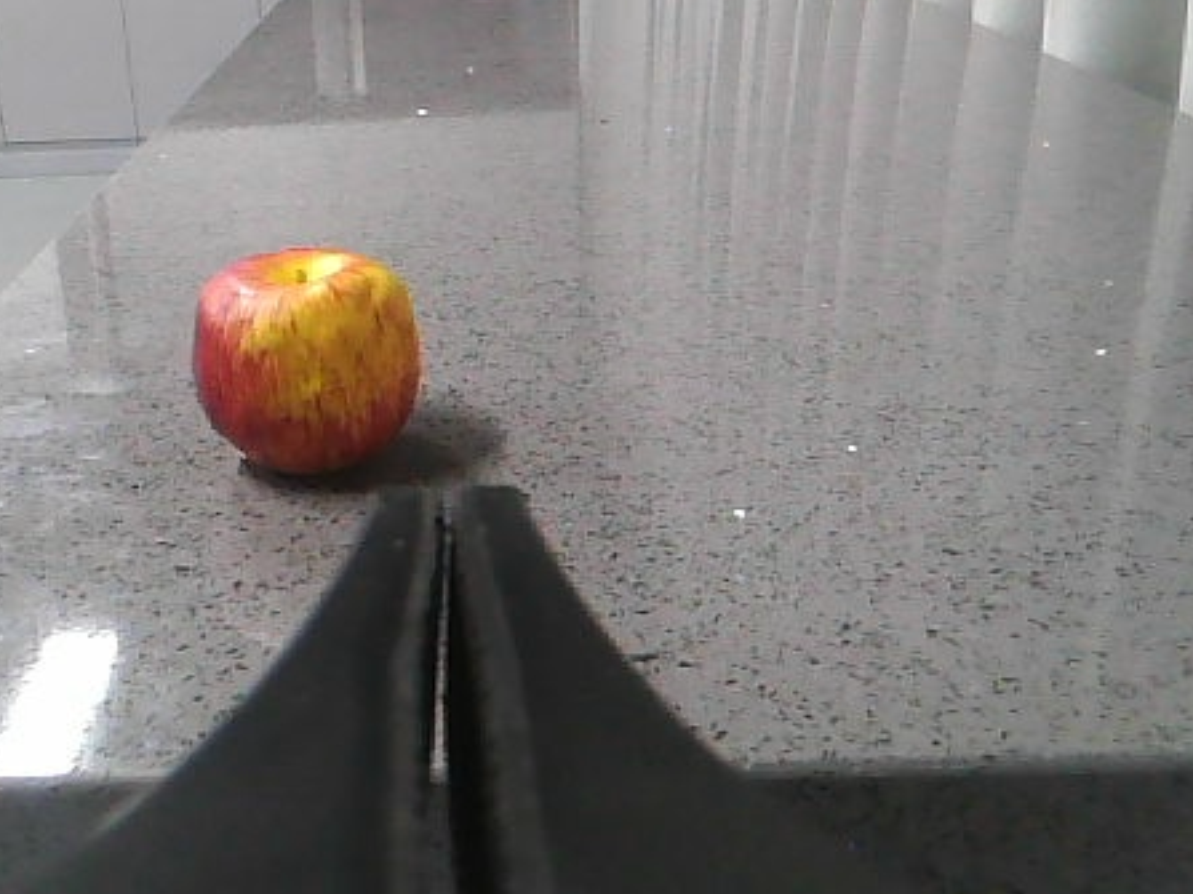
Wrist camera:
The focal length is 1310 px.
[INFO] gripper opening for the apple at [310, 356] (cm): 7.1
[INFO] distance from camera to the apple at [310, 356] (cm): 39.3
